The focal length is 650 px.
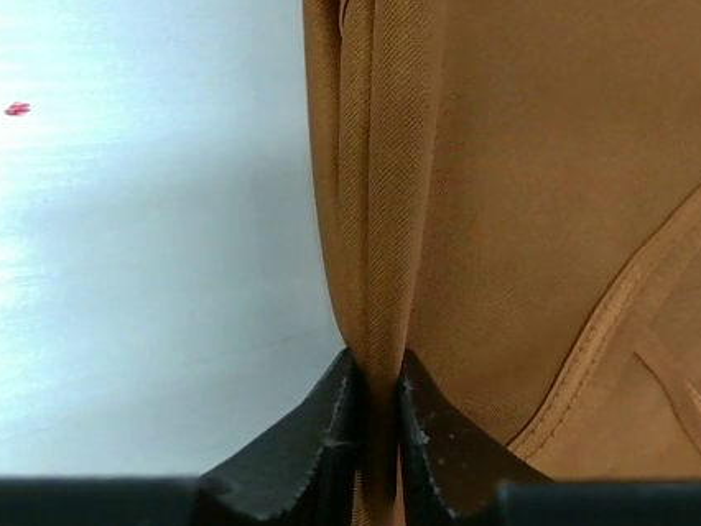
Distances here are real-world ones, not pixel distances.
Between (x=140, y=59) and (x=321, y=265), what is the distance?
5.4cm

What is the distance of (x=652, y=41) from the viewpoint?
0.154 meters

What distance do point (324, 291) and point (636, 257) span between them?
8.9cm

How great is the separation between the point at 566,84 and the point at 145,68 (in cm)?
9.3

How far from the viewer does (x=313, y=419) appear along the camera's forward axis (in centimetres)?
10.1

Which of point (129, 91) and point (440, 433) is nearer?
point (440, 433)

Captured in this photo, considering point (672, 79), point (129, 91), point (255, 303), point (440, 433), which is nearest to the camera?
point (440, 433)

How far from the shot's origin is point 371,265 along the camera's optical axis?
5.33 inches

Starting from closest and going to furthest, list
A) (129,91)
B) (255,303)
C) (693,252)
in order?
(129,91), (255,303), (693,252)

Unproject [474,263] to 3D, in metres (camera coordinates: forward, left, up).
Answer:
(0.153, -0.030, 0.000)

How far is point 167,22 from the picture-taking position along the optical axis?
0.116 metres

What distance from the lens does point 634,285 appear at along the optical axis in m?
0.174

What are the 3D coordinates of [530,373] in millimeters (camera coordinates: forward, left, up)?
(169, -48, -30)

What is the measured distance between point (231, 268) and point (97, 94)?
4.1 centimetres

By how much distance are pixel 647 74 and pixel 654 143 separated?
0.060ft

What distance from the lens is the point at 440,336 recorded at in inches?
6.11

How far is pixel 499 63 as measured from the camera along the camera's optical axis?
141mm

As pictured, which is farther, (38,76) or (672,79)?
(672,79)

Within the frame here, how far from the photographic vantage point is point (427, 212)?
144mm

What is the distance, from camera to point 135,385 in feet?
0.434

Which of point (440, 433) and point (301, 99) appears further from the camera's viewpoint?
point (301, 99)

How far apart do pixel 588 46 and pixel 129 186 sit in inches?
4.18

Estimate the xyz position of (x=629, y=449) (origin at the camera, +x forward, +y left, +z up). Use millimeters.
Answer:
(194, -86, -58)
